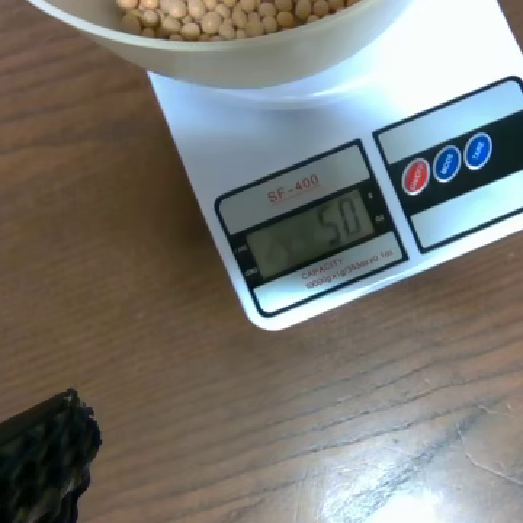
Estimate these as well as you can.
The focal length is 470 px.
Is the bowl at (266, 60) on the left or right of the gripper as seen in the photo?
Left

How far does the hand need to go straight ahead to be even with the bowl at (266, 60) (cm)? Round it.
7 cm

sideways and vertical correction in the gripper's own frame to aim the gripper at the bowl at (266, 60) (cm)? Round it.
1 cm left, then 6 cm up

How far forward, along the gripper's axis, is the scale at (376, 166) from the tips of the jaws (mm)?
125 mm

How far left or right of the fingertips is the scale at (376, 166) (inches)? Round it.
1 in right

